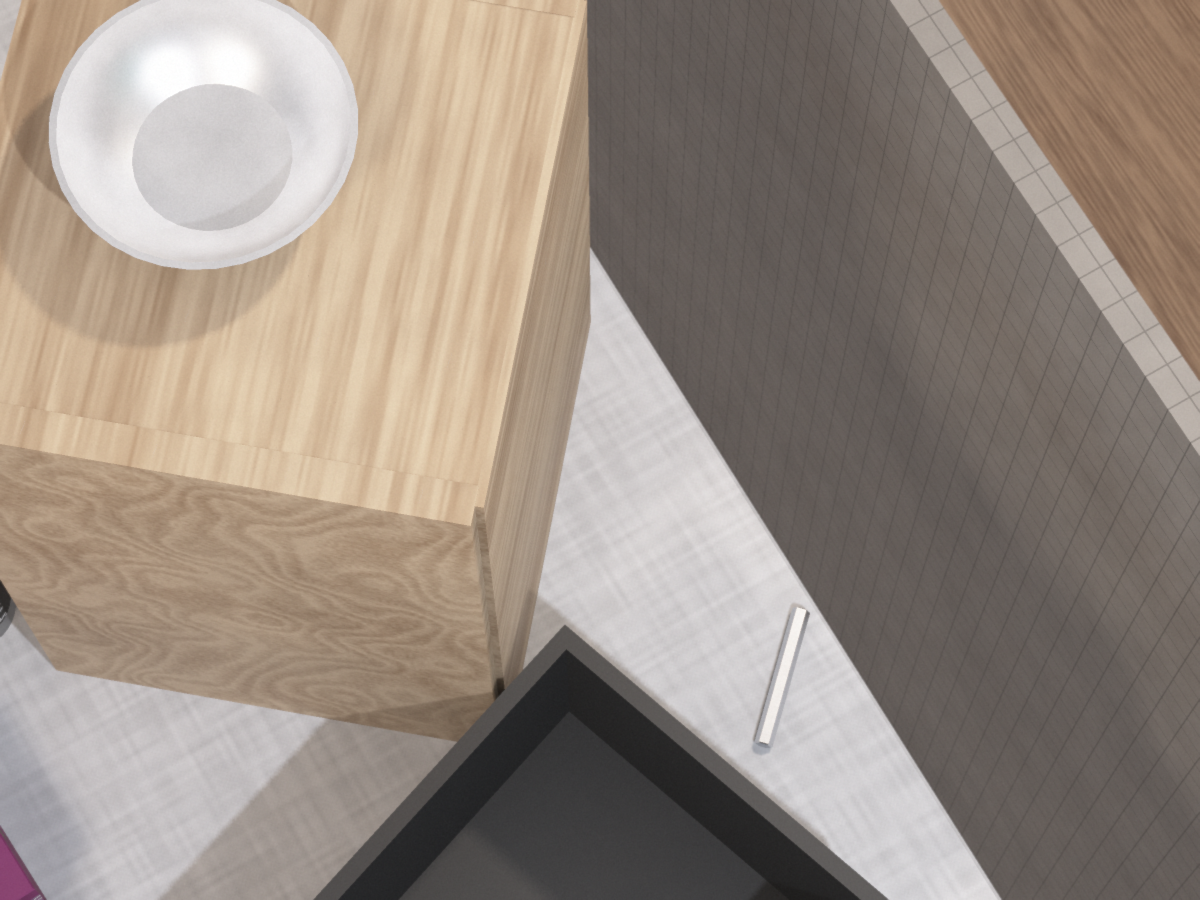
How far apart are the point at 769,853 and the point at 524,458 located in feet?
0.804

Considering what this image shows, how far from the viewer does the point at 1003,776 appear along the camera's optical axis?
2.195 m

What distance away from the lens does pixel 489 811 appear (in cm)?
161.4

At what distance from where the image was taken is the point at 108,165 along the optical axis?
1315mm

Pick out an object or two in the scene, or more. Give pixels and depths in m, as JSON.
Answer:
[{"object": "bowl", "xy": [203, 130], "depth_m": 1.327}]

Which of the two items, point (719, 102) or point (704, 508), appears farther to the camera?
point (719, 102)

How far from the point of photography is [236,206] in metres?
1.316

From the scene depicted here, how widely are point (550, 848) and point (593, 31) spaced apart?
0.744 metres

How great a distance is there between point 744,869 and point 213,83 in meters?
0.497

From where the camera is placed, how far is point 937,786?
2.401m

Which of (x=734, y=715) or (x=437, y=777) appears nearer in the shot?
(x=437, y=777)

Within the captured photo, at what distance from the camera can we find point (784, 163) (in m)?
1.917

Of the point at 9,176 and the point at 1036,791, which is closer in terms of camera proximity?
the point at 9,176

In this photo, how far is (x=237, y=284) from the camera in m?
1.310

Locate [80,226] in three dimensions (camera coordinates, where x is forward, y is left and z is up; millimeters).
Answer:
(1318, 207, 89)

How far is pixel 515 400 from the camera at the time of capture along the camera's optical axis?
4.392ft

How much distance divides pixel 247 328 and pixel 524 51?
0.530ft

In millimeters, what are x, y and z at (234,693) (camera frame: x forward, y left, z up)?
(1617, 178, -119)
